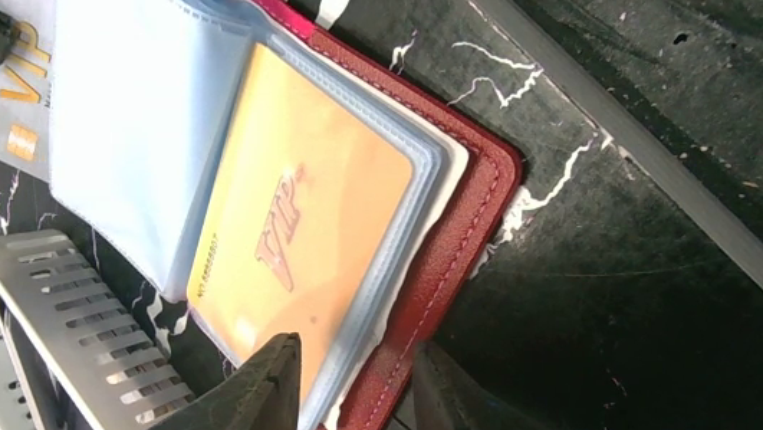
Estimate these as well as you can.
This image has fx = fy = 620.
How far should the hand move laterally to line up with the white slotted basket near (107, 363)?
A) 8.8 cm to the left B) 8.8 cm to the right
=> A)
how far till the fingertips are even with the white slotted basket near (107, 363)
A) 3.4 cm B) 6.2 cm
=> A)
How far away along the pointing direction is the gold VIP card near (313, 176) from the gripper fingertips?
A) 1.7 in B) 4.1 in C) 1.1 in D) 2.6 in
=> C)
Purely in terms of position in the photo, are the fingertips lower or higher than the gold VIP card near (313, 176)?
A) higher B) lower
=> B)
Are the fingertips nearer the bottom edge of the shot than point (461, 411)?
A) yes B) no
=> B)
